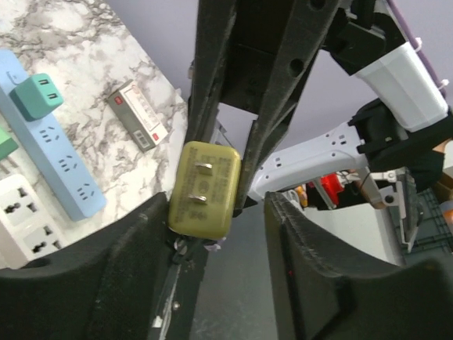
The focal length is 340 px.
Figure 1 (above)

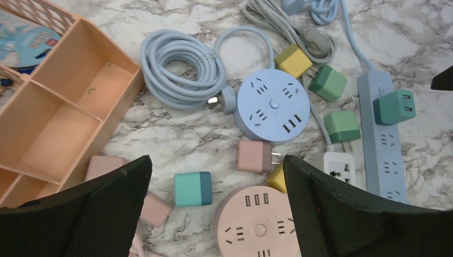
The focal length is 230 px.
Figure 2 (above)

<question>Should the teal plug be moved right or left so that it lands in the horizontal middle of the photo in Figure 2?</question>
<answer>left</answer>
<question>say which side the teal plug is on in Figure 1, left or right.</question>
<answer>left</answer>
